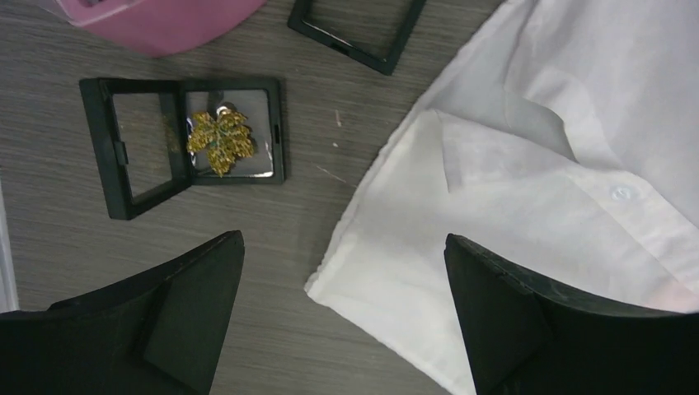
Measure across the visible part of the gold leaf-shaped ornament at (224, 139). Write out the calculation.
Real span ≈ 4.4 cm
Opposite edges: (193, 114), (246, 157)
Span in pixels = √((246 - 193)² + (157 - 114)²) = 68 px
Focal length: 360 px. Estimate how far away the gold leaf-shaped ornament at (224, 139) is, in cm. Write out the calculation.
Depth = focal length × real span / span in pixels = 360 × 4.4 / 68 = 23.3 cm
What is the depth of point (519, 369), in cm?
8.6
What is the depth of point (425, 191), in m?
0.241
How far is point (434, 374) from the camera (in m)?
0.288
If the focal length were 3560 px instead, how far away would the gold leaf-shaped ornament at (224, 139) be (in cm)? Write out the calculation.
Depth = focal length × real span / span in pixels = 3560 × 4.4 / 68 = 230.4 cm
